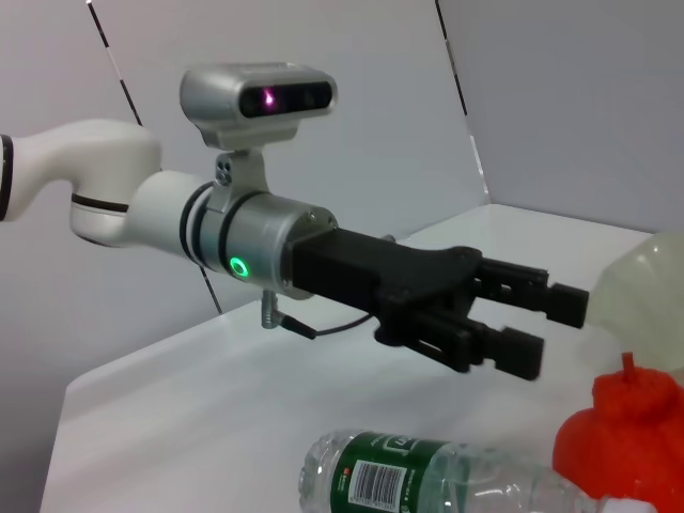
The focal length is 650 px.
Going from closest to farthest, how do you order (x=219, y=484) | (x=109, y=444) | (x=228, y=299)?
(x=219, y=484) → (x=109, y=444) → (x=228, y=299)

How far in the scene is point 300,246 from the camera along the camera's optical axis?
0.338 metres

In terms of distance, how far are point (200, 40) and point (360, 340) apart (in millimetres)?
398

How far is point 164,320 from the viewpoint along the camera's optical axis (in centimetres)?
81.1

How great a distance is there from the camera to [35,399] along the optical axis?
0.781 metres

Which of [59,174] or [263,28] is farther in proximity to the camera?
[263,28]

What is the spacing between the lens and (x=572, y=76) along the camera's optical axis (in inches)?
25.53

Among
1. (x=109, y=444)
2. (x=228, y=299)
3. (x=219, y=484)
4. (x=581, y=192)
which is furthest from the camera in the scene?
(x=228, y=299)

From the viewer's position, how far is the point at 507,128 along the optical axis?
79.4 centimetres

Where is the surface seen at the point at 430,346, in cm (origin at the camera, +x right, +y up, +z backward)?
(3.8, -4.1, -29.9)

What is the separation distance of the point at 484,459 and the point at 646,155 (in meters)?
0.401

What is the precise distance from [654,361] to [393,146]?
51.7cm

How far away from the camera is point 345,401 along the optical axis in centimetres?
51.3

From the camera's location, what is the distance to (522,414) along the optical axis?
1.394 ft

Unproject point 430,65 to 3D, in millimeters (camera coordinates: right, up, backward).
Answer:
(105, 249, -841)

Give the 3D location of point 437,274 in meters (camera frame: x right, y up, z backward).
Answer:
(0.044, -0.008, -0.321)

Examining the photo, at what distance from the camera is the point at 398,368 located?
53.7cm

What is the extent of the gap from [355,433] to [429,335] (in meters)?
0.093

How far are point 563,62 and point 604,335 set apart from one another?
30.4 cm

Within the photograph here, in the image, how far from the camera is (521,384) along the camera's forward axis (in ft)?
1.495

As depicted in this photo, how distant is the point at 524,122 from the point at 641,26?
0.714ft

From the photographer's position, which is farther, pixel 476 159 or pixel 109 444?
pixel 476 159
